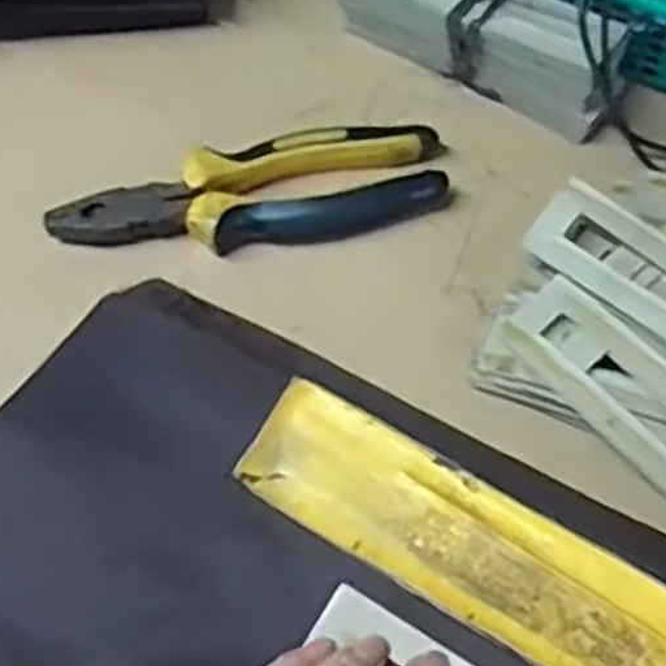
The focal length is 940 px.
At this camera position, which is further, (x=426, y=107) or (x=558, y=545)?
(x=426, y=107)

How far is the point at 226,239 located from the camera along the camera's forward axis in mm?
474

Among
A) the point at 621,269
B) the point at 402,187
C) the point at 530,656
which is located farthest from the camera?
the point at 402,187

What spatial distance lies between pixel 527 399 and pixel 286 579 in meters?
0.139

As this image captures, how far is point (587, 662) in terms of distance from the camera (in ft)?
1.042

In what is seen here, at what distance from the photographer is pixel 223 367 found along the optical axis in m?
0.386

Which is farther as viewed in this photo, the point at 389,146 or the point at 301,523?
the point at 389,146

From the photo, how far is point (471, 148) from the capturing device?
0.519 metres

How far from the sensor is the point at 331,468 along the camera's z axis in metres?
0.351

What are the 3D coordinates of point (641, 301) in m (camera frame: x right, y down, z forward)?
(0.137, -0.014, 0.413)

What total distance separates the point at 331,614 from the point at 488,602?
0.057 m

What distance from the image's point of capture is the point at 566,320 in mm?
415

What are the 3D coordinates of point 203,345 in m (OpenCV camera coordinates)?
(-0.054, 0.005, 0.392)

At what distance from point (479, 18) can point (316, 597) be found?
1.030 feet

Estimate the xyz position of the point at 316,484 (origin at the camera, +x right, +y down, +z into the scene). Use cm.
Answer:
(-0.6, 5.7, 35.0)

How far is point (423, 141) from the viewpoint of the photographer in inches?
19.64

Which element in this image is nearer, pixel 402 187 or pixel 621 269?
pixel 621 269

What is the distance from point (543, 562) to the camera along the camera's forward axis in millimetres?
332

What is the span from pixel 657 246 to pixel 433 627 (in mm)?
206

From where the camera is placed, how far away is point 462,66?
1.701 ft

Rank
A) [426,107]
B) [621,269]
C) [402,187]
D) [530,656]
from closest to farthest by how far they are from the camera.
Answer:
[530,656] → [621,269] → [402,187] → [426,107]

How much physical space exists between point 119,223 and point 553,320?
0.224 m

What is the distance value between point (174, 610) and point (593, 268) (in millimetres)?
232
